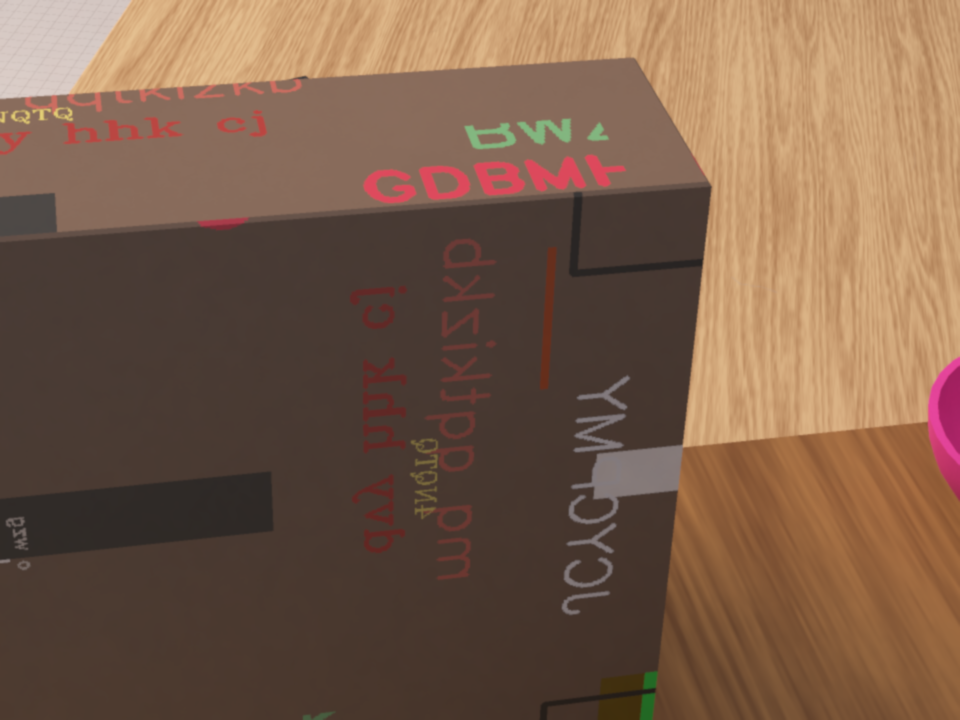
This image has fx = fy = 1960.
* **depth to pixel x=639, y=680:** 48.9 centimetres
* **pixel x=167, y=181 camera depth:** 40.3 centimetres
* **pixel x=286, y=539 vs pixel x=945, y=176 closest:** pixel x=286, y=539
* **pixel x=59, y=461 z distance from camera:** 41.6 centimetres
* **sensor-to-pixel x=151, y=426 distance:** 41.5 centimetres
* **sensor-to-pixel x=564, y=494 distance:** 45.0 centimetres
